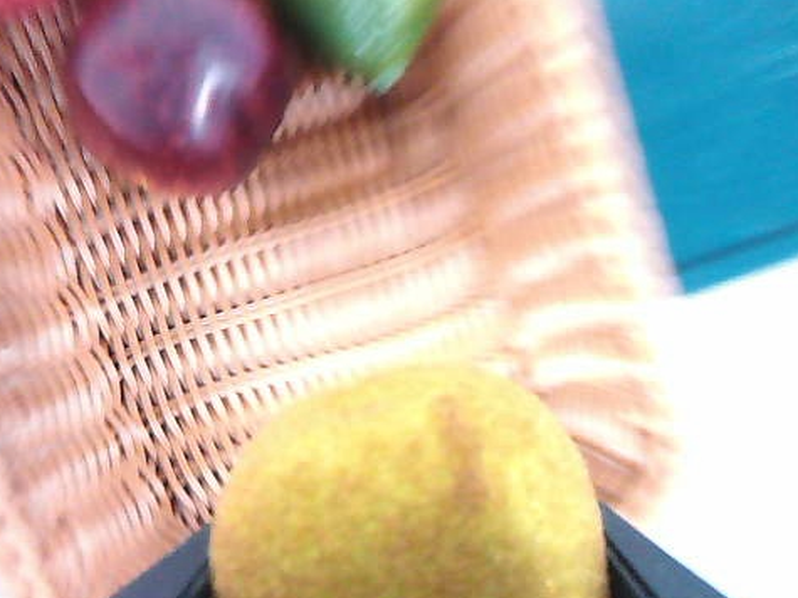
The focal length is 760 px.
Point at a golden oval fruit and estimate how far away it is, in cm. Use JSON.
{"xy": [414, 561], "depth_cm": 8.5}
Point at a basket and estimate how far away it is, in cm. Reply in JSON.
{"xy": [289, 309], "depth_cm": 26.0}
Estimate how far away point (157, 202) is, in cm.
25.1
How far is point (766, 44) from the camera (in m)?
0.279
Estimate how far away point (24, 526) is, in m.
0.206
